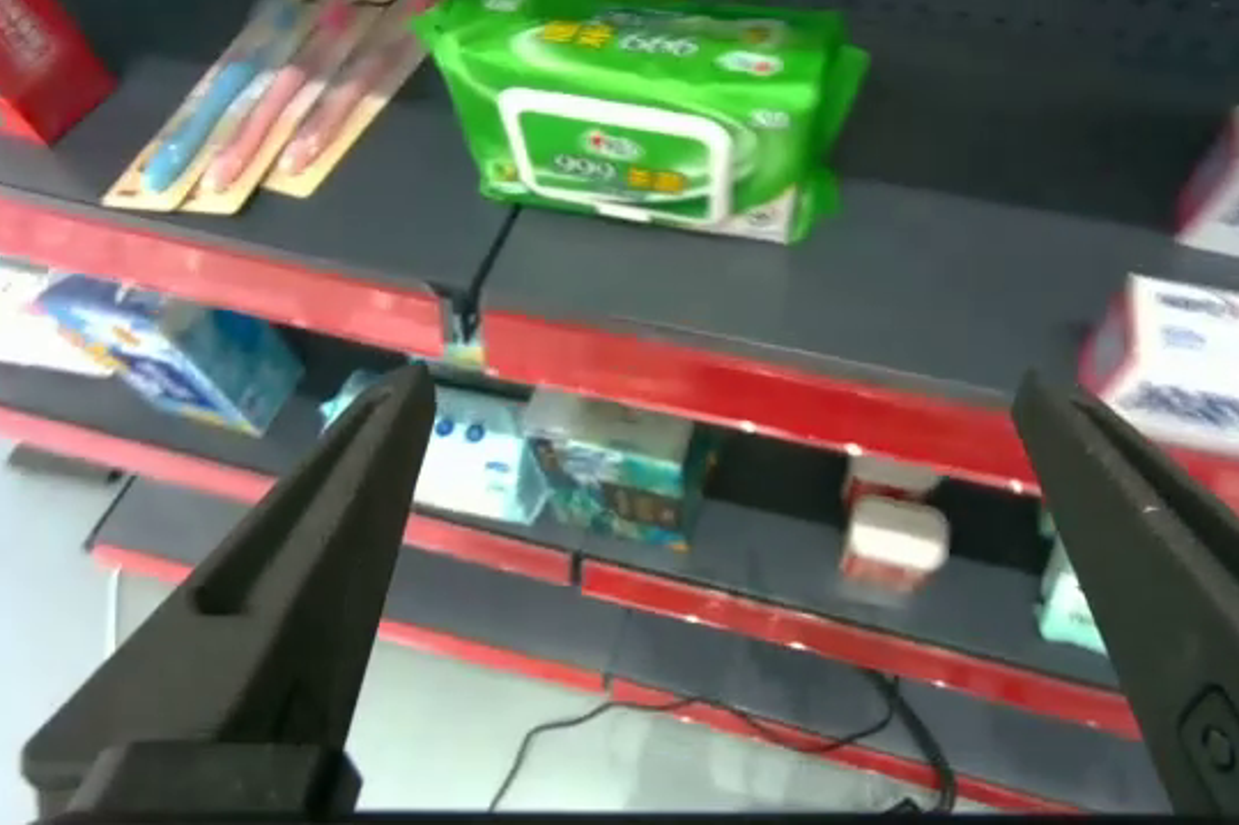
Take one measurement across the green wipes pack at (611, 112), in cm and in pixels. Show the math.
True span ≈ 19.1 cm
Edges: (452, 101), (840, 129)
Span in the image = √((840 - 452)² + (129 - 101)²) = 389 px
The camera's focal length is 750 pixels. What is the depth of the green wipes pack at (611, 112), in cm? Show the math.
Distance = focal length × true span / span in the image = 750 × 19.1 / 389 = 36.8 cm
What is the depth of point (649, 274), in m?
0.403
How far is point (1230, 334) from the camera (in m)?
0.310
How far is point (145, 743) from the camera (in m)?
0.063
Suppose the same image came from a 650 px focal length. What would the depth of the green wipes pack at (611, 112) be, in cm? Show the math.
Distance = focal length × true span / span in the image = 650 × 19.1 / 389 = 31.9 cm
